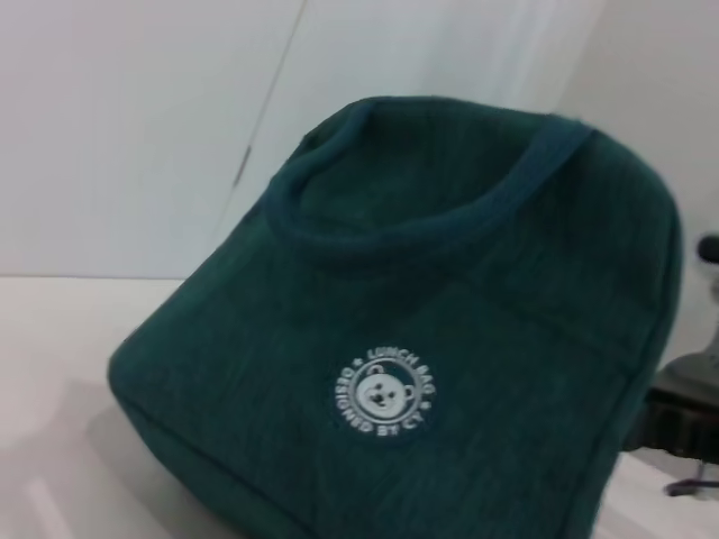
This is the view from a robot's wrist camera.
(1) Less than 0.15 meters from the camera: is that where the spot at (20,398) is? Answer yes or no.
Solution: no
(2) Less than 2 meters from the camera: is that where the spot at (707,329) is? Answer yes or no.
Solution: yes
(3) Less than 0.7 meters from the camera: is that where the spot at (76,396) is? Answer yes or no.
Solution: yes
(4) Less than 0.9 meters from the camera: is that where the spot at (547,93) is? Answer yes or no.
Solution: no
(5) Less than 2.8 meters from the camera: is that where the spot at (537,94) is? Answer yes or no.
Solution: yes
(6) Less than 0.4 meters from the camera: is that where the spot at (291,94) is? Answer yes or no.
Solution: no
